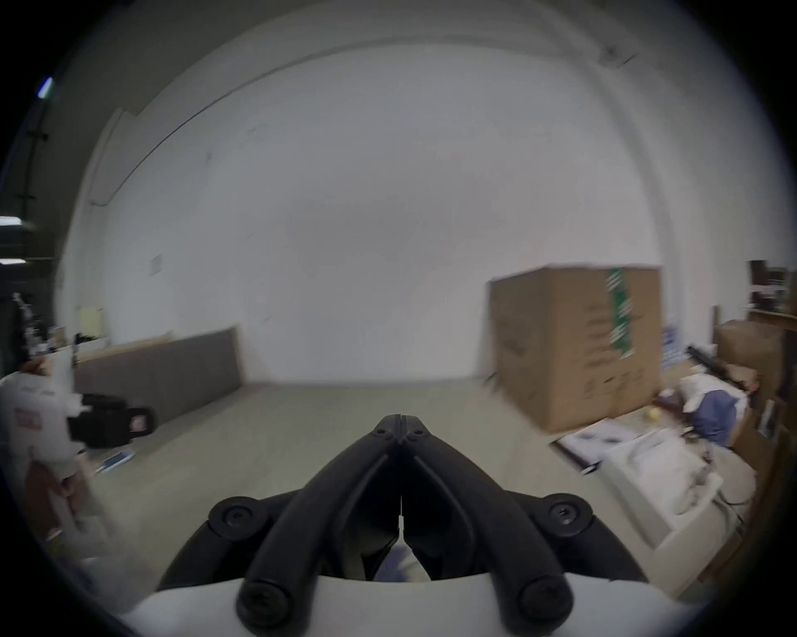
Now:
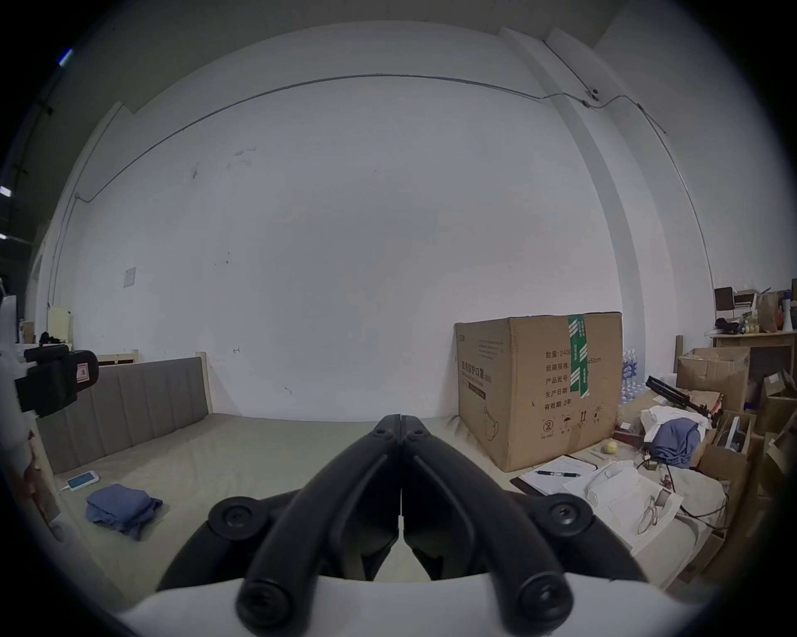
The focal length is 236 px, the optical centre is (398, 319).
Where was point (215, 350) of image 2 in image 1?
[248, 320]
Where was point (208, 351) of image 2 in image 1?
[242, 321]
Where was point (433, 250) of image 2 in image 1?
[463, 204]
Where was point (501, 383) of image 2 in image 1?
[540, 339]
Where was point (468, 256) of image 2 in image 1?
[499, 209]
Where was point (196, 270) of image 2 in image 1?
[222, 247]
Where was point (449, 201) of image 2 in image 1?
[475, 154]
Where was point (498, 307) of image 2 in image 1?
[534, 262]
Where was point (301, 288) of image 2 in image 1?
[329, 252]
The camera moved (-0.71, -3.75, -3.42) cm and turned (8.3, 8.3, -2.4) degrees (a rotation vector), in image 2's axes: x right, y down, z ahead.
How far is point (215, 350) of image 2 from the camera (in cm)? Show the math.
Match in image 1: (248, 320)
Lens distortion: too large to triangulate
Estimated depth ≈ 116.5 cm
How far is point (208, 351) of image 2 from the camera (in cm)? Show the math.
Match in image 1: (242, 321)
Lens distortion: too large to triangulate
Estimated depth ≈ 116.1 cm
